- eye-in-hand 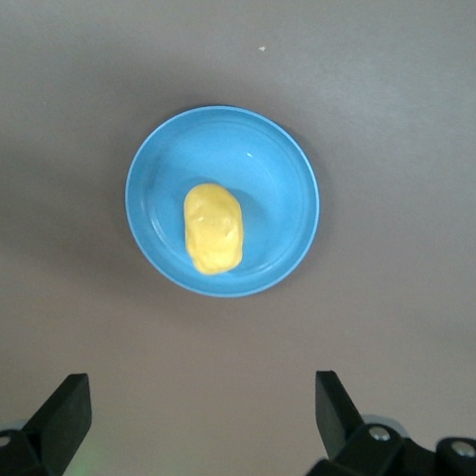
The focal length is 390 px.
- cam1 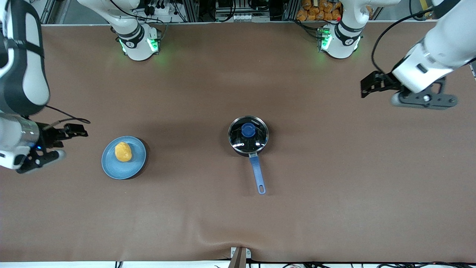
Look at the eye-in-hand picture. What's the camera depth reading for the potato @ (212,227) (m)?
0.368
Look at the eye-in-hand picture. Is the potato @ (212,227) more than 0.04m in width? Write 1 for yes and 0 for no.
1
